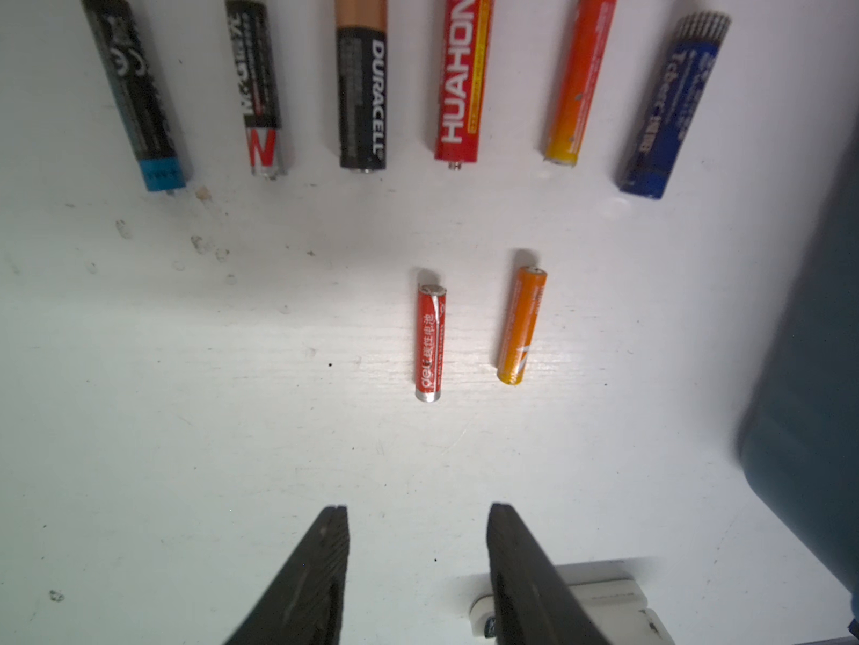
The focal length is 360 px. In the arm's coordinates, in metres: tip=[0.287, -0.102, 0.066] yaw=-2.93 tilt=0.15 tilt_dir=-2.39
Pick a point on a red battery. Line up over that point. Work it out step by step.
Red battery: pixel (430, 342)
Going straight down, the gripper lands at: (404, 393)
Offset right in the image ≈ 0.010 m
Offset up in the image ≈ 0.026 m
Image right, in the arm's axes = (cos(yaw), sin(yaw)) = (cos(-2.93), sin(-2.93)) = (-0.978, -0.210)
Image up, in the arm's axes = (-sin(yaw), cos(yaw)) = (0.210, -0.978)
Move = offset right × image right + offset up × image up = 0.010 × (-0.978, -0.210) + 0.026 × (0.210, -0.978) = (-0.004, -0.028) m
New position = tip + move = (0.287, -0.102) + (-0.004, -0.028) = (0.283, -0.130) m
Length of the move = √((-0.004)² + (-0.028)²) = 0.028 m
Already lined up (within 0.02 m)? 0.028 ≥ 0.02, so no
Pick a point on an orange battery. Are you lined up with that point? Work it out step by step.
Orange battery: pixel (521, 325)
Going straight down, the gripper lands at: (404, 393)
Offset right in the image ≈ 0.043 m
Offset up in the image ≈ 0.030 m
Image right, in the arm's axes = (cos(yaw), sin(yaw)) = (cos(-2.93), sin(-2.93)) = (-0.978, -0.210)
Image up, in the arm's axes = (-sin(yaw), cos(yaw)) = (0.210, -0.978)
Move = offset right × image right + offset up × image up = 0.043 × (-0.978, -0.210) + 0.030 × (0.210, -0.978) = (-0.036, -0.038) m
New position = tip + move = (0.287, -0.102) + (-0.036, -0.038) = (0.251, -0.140) m
Length of the move = √((-0.036)² + (-0.038)²) = 0.052 m
Lined up (within 0.02 m)? 0.052 ≥ 0.02, so no
